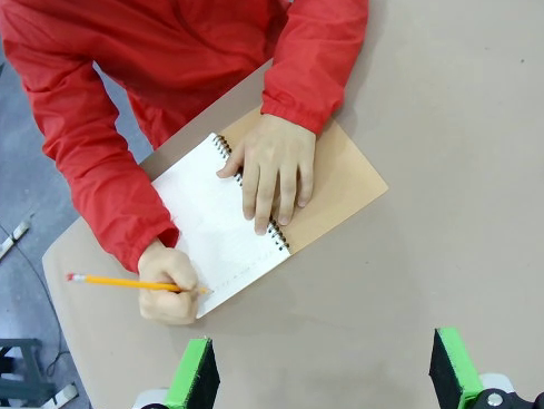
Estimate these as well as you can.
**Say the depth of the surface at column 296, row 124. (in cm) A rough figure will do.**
47 cm

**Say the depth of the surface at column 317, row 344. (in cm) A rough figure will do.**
42 cm

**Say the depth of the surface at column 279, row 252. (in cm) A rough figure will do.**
46 cm

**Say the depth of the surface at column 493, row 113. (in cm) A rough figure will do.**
43 cm

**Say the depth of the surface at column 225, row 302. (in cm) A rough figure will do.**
47 cm

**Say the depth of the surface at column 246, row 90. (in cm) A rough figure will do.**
57 cm

